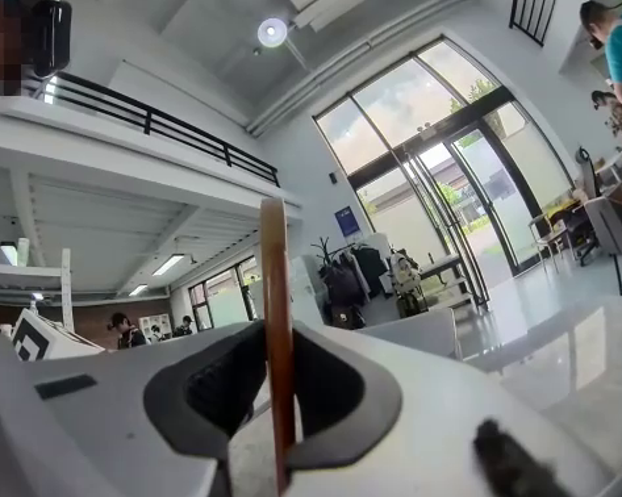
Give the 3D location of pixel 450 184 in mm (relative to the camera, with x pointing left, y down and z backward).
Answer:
(-2264, -949, -2825)

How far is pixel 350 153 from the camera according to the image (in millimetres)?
3546

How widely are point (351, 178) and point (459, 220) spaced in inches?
76.02

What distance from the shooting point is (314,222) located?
11.624 ft

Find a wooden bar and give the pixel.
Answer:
(274,270)

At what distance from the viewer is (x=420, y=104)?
2929 millimetres

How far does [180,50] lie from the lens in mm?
2153

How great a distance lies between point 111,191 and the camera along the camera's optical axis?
4.535ft

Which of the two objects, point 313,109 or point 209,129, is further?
point 313,109

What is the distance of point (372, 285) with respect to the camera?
285.8 cm

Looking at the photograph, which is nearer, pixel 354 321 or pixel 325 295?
pixel 354 321

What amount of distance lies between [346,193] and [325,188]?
0.407 metres

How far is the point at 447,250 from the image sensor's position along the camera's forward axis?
281.9cm

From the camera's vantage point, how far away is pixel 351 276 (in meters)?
2.549

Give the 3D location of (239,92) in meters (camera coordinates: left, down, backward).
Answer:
(1.589, -3.704, -3.655)

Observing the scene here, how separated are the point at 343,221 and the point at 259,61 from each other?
3.941 m

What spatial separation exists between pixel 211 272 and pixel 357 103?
5.346 metres

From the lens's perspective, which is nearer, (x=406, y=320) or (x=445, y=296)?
(x=406, y=320)
